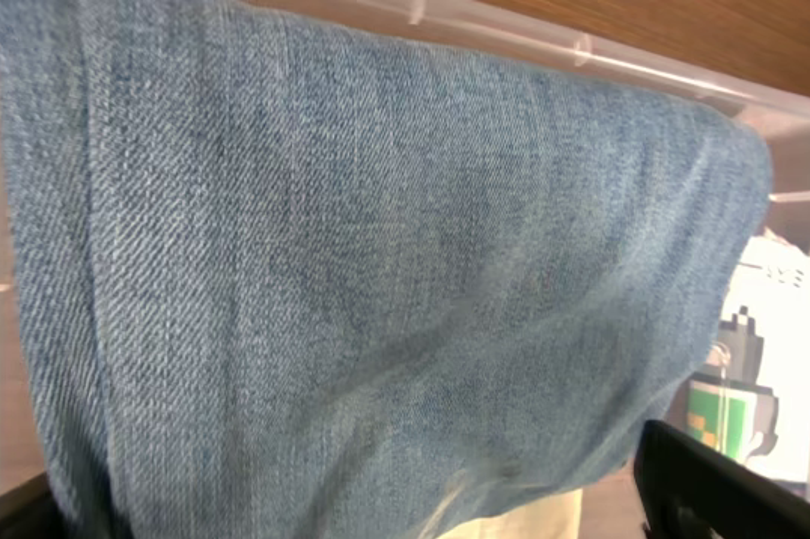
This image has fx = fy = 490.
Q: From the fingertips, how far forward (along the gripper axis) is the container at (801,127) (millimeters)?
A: 119 mm.
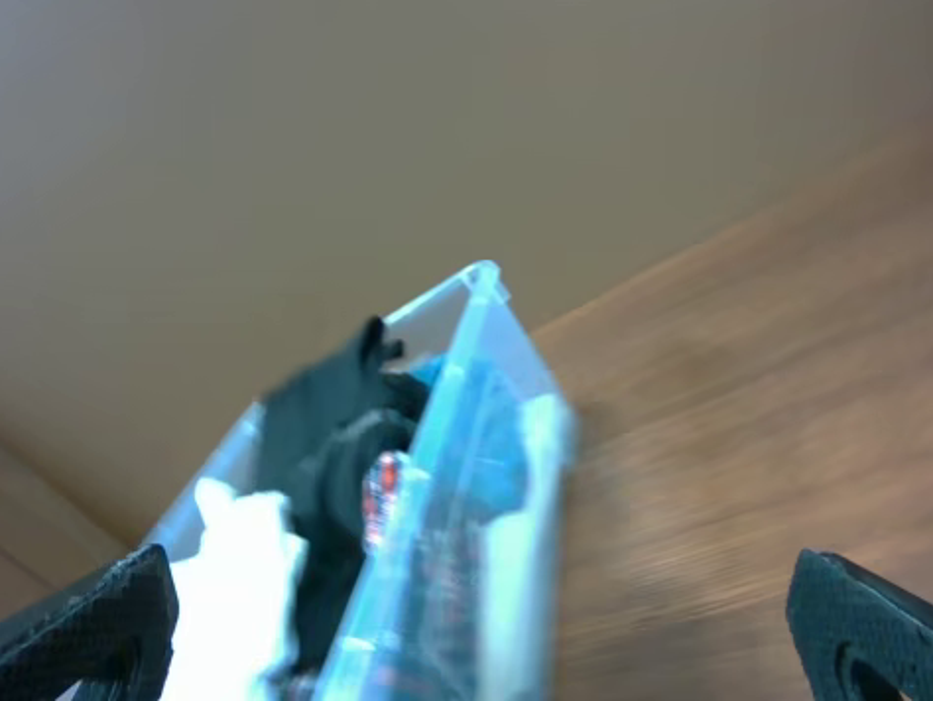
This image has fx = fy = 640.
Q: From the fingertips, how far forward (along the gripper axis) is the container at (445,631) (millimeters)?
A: 118 mm.
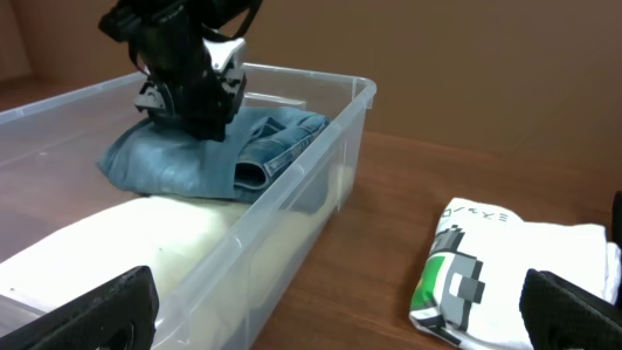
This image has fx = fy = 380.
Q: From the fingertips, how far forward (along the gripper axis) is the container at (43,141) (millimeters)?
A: 243 mm.
